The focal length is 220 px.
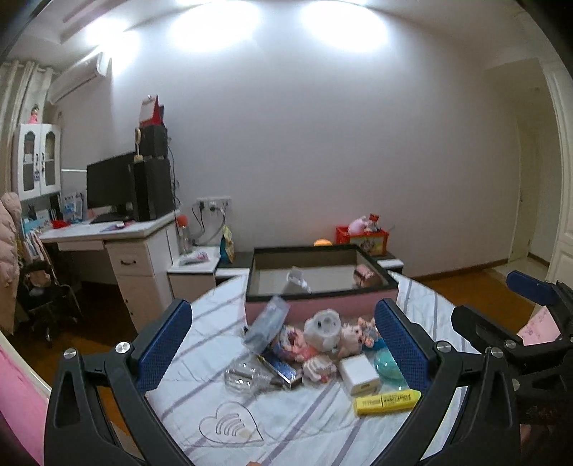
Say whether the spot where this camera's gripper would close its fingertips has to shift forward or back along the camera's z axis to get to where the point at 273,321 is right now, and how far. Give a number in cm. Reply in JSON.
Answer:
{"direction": "forward", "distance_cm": 13.5}

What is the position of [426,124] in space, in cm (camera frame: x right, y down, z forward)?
(119.4, -91.7, 134.9)

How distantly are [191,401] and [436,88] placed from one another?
234.5 cm

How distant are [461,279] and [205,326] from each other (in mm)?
2375

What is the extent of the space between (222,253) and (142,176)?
2.267ft

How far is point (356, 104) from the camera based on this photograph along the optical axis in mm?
1306

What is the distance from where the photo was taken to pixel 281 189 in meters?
1.457

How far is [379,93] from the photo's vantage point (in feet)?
4.196

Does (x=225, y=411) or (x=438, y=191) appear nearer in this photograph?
(x=225, y=411)

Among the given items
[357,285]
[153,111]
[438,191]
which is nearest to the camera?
[357,285]

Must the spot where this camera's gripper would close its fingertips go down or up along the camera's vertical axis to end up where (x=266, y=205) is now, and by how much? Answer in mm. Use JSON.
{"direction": "up", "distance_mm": 243}

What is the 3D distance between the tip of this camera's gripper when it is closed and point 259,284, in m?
0.372

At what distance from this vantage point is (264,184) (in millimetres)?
1441

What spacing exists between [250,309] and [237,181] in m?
1.202

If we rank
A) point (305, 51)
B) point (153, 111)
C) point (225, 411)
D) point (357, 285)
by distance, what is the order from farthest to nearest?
point (305, 51) → point (153, 111) → point (357, 285) → point (225, 411)

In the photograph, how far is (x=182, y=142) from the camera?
1.322 m

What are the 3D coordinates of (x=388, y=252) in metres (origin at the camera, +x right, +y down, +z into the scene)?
(0.751, 0.116, 1.425)

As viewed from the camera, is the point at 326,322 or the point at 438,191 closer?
the point at 326,322

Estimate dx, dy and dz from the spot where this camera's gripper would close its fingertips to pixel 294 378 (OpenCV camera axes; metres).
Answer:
(0.016, 0.141, 0.102)

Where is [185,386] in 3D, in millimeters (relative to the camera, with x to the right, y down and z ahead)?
(-124, 195, 217)

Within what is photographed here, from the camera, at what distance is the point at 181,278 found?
118.3 cm

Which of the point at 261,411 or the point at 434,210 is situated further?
the point at 434,210

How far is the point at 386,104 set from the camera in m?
1.305

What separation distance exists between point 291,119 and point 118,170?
1246mm

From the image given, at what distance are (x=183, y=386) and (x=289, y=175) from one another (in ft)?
4.488

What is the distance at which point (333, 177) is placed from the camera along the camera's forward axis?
1453 mm

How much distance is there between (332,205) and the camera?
1.508 meters
